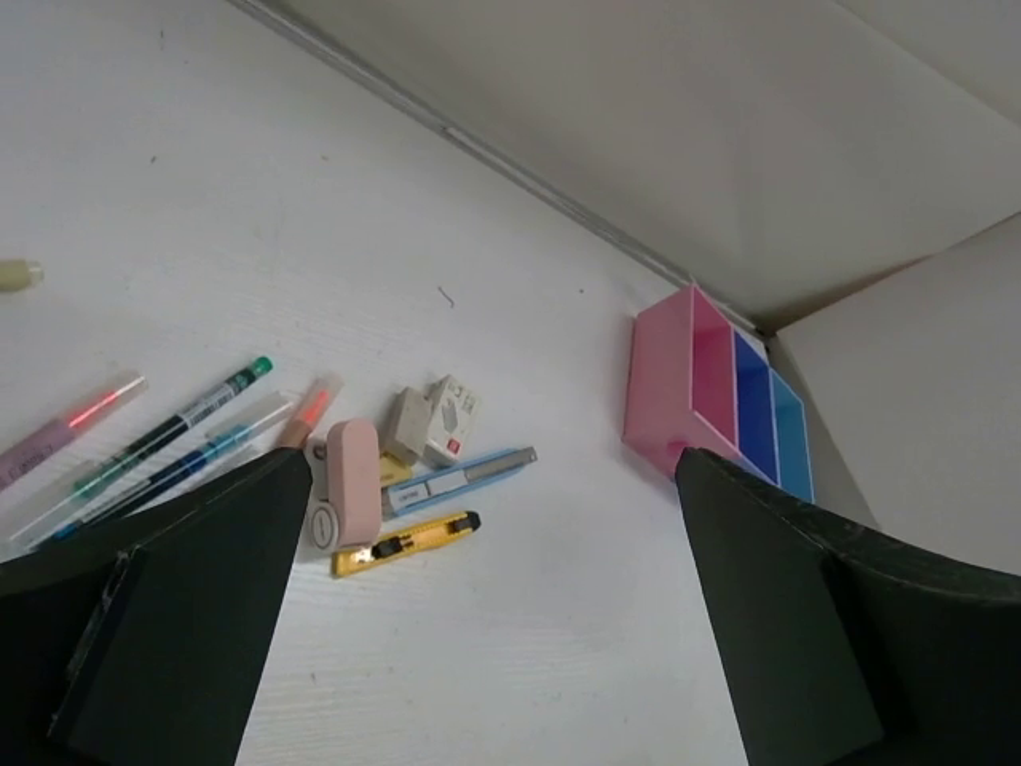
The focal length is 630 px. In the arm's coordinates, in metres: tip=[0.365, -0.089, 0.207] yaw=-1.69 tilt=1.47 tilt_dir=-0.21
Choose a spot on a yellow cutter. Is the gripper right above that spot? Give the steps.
Yellow cutter: at (437, 533)
Where the gripper would land: (197, 601)
Offset right in the image ≈ 0.126 m
Offset up in the image ≈ 0.058 m
Image right, in the arm's axes = (cos(yaw), sin(yaw)) = (cos(-1.69), sin(-1.69)) = (-0.119, -0.993)
Image up, in the arm's axes = (-sin(yaw), cos(yaw)) = (0.993, -0.119)
Move = offset right · image right + offset up · image up = 0.126 · (-0.119, -0.993) + 0.058 · (0.993, -0.119) = (0.043, -0.132) m
Goal = tip + move = (0.365, -0.089) + (0.043, -0.132) = (0.408, -0.221) m
Length of the move = √(0.043² + (-0.132)²) = 0.139 m
Lined up (within 0.02 m)? 0.139 ≥ 0.02, so no
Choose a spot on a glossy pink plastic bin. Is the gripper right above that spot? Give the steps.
Glossy pink plastic bin: at (681, 391)
Where the gripper would land: (197, 601)
Offset right in the image ≈ 0.330 m
Offset up in the image ≈ 0.214 m
Image right, in the arm's axes = (cos(yaw), sin(yaw)) = (cos(-1.69), sin(-1.69)) = (-0.119, -0.993)
Image up, in the arm's axes = (-sin(yaw), cos(yaw)) = (0.993, -0.119)
Move = offset right · image right + offset up · image up = 0.330 · (-0.119, -0.993) + 0.214 · (0.993, -0.119) = (0.173, -0.353) m
Goal = tip + move = (0.365, -0.089) + (0.173, -0.353) = (0.538, -0.442) m
Length of the move = √(0.173² + (-0.353)²) = 0.393 m
Lined up (within 0.02 m)? 0.393 ≥ 0.02, so no
